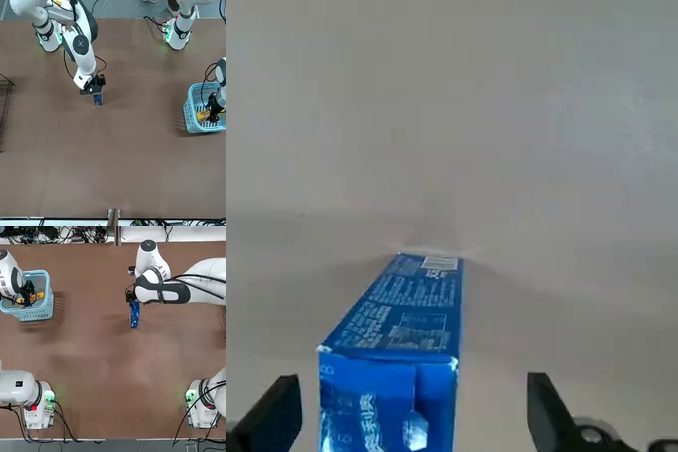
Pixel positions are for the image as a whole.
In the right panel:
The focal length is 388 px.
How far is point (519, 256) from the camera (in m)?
0.308
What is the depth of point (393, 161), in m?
0.298
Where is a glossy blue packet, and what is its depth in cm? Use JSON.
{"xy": [387, 408], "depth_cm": 14.2}
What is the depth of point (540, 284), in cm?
31.2
